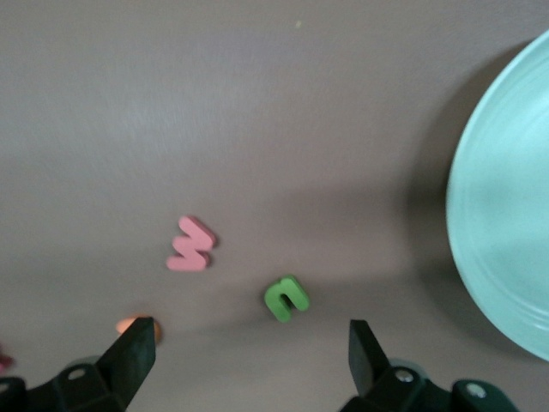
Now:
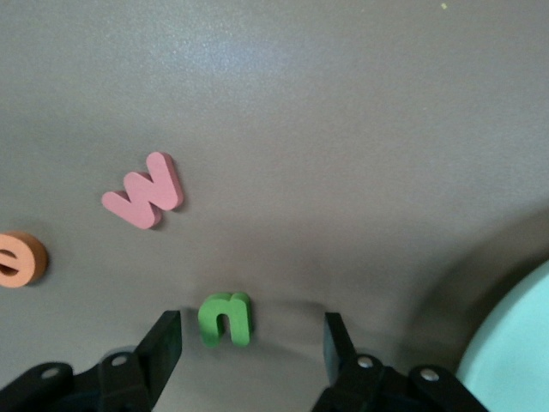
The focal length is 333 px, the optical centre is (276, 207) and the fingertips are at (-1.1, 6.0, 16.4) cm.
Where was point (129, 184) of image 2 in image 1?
[177, 246]
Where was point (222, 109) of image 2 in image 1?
[205, 167]
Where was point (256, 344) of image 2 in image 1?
[315, 303]
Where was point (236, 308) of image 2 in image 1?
[288, 287]
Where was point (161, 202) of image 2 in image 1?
[202, 246]
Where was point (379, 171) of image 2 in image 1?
[323, 146]
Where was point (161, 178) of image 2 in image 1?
[194, 232]
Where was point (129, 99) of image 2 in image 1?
[148, 195]
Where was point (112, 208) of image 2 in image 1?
[176, 267]
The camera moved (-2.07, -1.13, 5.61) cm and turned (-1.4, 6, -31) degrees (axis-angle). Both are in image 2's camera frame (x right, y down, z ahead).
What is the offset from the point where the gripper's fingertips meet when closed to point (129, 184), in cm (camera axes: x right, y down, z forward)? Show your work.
In image 1: (177, 246)
Lens distortion: small, but the shift is too small to rely on once the turn is undone
Depth ≈ 14.7 cm
Right of the camera = (x - centre x) * depth / focal length = (129 - 276) * 14.7 / 333 = -6.5 cm
Down from the camera = (y - centre y) * depth / focal length = (184 - 207) * 14.7 / 333 = -1.0 cm
Offset = (right, down, depth) - fingertips = (-6.5, -1.0, 14.7) - (-1.1, 6.0, 16.4) = (-5.4, -7.0, -1.7) cm
Is that point where the fingertips would close? no
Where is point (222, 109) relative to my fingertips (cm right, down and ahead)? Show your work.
In image 1: (205, 167)
Lens distortion: small
With the camera's turn undone = (205, 167) rotated by (1.4, -6, 31) degrees = (203, 117)
Parallax in x = 203 - 222 = -19 px
Pixels from centre = 203 - 276 = -73 px
Depth = (focal length * move right - pixels from centre * move ahead) / parallax = (333 * (-2.07) - (-73) * 5.61) / (-19) = (-689.31 - (-409.53)) / (-19) = -279.78 / (-19) = 14.7 cm
Right of the camera = (x - centre x) * depth / focal length = (222 - 276) * 14.7 / 333 = -2.4 cm
Down from the camera = (y - centre y) * depth / focal length = (109 - 207) * 14.7 / 333 = -4.3 cm
Offset = (right, down, depth) - fingertips = (-2.4, -4.3, 14.7) - (-1.1, 6.0, 16.4) = (-1.3, -10.3, -1.7) cm
Is that point where the fingertips would close? no
